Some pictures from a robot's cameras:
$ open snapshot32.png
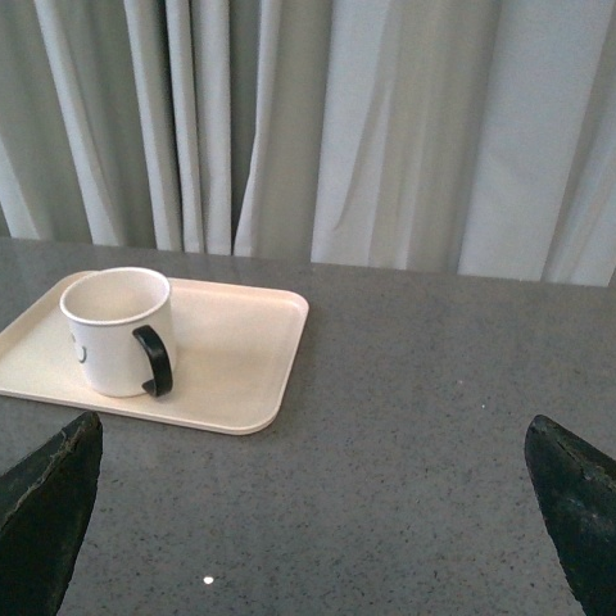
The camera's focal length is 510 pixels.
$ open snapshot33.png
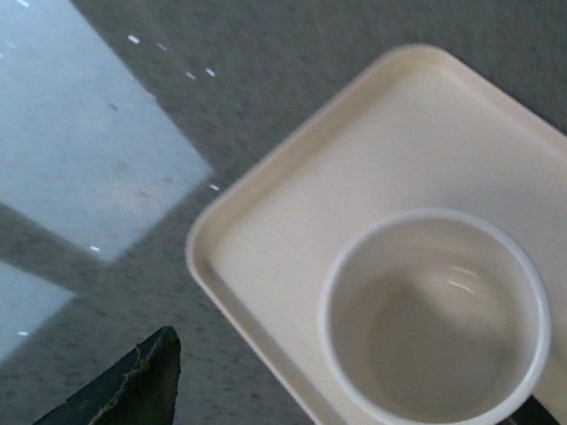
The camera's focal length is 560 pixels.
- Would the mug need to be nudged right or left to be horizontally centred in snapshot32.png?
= right
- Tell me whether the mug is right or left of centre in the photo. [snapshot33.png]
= right
